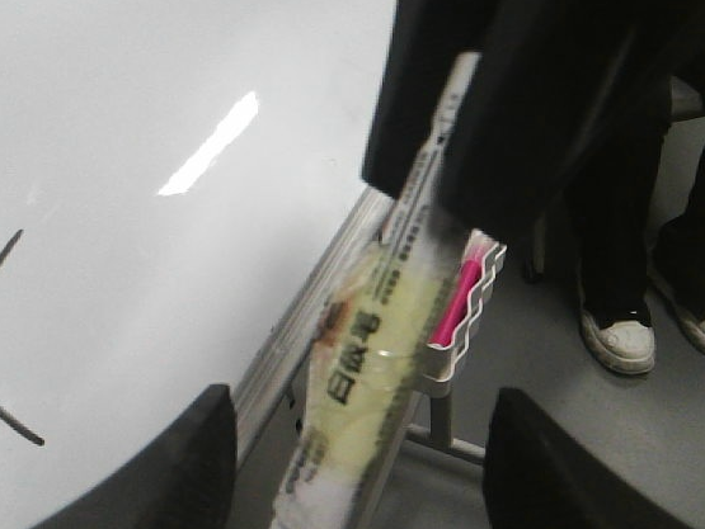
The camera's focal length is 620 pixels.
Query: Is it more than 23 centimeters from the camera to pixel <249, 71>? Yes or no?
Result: yes
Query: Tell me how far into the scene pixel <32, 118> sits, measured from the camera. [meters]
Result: 0.228 meters
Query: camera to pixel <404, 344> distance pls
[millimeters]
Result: 119 millimeters
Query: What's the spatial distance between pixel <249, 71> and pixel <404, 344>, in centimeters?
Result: 21.1 centimeters
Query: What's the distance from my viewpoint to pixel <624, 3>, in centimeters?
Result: 10.3 centimeters
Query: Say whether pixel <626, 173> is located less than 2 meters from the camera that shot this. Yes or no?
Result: yes
